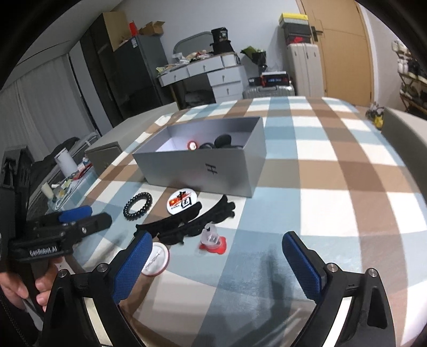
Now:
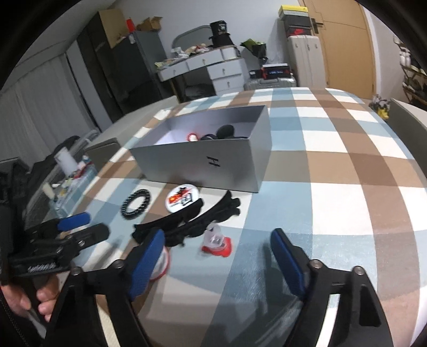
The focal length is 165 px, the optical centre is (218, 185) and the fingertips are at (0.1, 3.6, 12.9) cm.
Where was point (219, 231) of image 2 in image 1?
[215, 231]
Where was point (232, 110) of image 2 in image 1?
[229, 121]
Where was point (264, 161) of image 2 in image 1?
[258, 168]
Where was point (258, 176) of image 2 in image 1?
[252, 183]
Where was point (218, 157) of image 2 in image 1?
[215, 164]
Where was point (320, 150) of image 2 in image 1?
[312, 158]
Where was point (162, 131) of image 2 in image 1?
[163, 138]
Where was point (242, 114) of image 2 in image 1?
[238, 124]
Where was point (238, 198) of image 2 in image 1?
[234, 202]
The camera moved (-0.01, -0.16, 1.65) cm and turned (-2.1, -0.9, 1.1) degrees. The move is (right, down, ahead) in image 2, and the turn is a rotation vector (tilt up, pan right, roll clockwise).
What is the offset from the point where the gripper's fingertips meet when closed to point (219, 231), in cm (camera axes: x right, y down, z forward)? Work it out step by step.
Same point in image 1: (215, 231)
Lens distortion: small
With the camera's turn undone = (215, 231) rotated by (2.1, 0.9, -1.1) degrees = (218, 225)
Shift in y = 225 − 231 = -6 px, too small to triangulate
Depth ≈ 14.2 cm
Right of the camera = (x − centre x) × depth ÷ focal length = (219 − 218) × 14.2 ÷ 165 = 0.1 cm
Down from the camera = (y − centre y) × depth ÷ focal length = (231 − 185) × 14.2 ÷ 165 = 4.0 cm
From the fingertips = (right, down, depth) − fingertips = (0.1, 4.0, 14.2) − (0.1, 3.6, 12.9) = (0.0, 0.4, 1.3) cm
If I closed now, would that point be between the fingertips? maybe
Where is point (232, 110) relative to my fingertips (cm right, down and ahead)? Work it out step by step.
Same point in image 1: (229, 121)
Lens distortion: small
With the camera's turn undone = (229, 121) rotated by (2.1, 0.9, -1.1) degrees = (230, 114)
Shift in y = 114 − 110 = 4 px, too small to triangulate
Depth ≈ 21.3 cm
Right of the camera ≈ 2.0 cm
Down from the camera ≈ -10.4 cm
From the fingertips = (right, down, depth) − fingertips = (2.0, -10.4, 21.3) − (0.1, 3.6, 12.9) = (1.9, -14.0, 8.4) cm
If I closed now, would that point be between the fingertips? no
